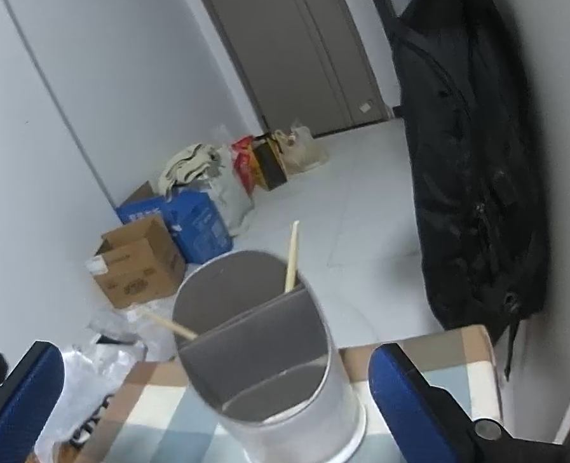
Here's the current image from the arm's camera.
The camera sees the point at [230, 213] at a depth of 1.67 metres.
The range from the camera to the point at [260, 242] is 1.59 metres.
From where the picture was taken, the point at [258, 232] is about 1.66 metres away.
